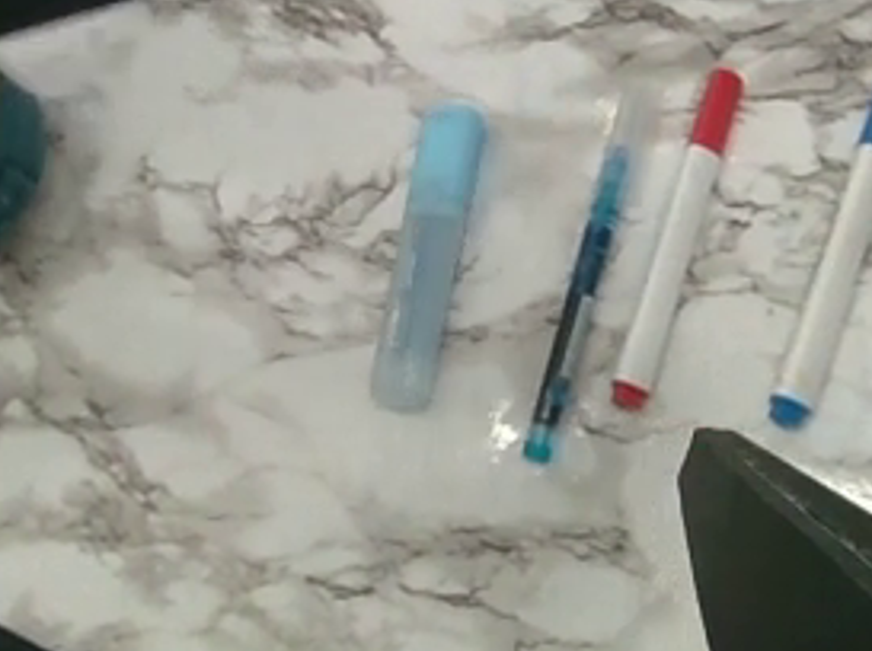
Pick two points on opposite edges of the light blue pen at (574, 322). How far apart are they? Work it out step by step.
Real span: about 14.2 cm
Opposite edges: (536, 462), (639, 90)
Span in the image = sqrt((639 - 536)^2 + (462 - 90)^2) = 386 px
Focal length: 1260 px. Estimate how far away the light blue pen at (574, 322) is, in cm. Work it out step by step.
Distance = focal length * real span / span in the image = 1260 * 14.2 / 386 = 46.4 cm
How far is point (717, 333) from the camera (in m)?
0.41
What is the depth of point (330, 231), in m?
0.52
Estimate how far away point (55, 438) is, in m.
0.56
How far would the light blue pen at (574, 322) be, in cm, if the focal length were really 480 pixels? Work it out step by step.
Distance = focal length * real span / span in the image = 480 * 14.2 / 386 = 17.7 cm
